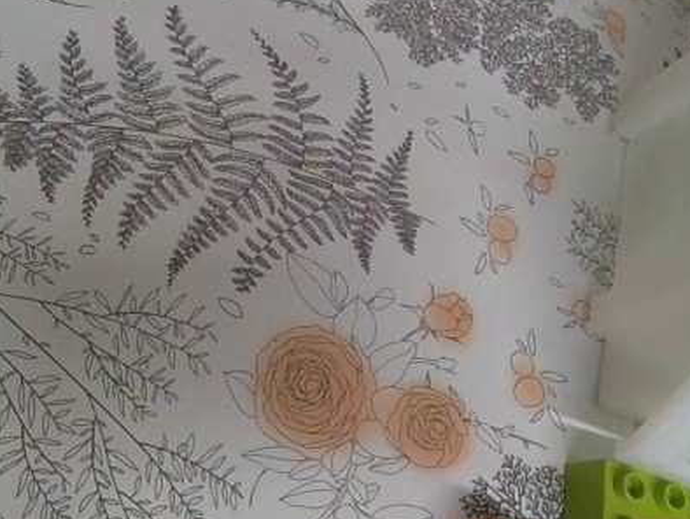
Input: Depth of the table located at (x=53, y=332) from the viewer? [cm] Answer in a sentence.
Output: Seen from the camera, the table located at (x=53, y=332) lies at a depth of 18.7 cm.
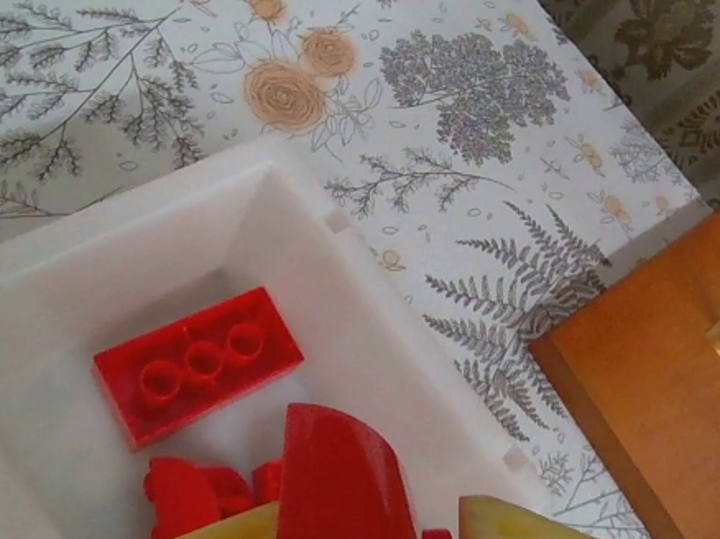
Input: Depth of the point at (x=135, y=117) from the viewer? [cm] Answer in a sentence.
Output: Seen from the camera, the point at (x=135, y=117) lies at a depth of 27.4 cm.
